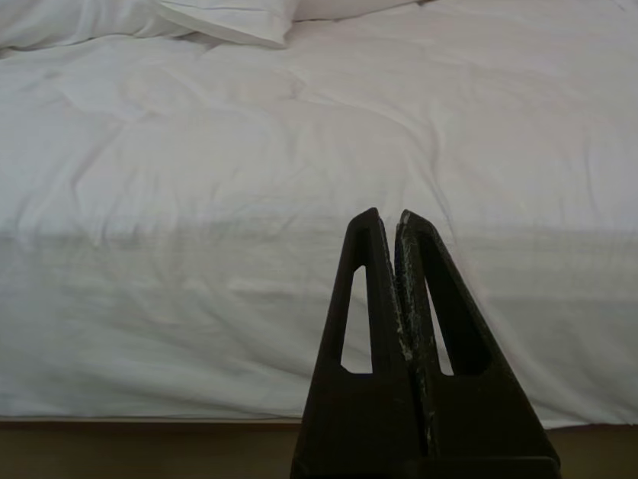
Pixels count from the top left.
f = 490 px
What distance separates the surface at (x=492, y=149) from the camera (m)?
0.421m
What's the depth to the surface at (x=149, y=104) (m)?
0.522m
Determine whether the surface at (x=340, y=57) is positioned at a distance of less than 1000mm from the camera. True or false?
true
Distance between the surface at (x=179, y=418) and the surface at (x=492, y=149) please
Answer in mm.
398mm
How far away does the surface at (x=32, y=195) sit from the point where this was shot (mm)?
432mm
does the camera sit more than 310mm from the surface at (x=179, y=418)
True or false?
true
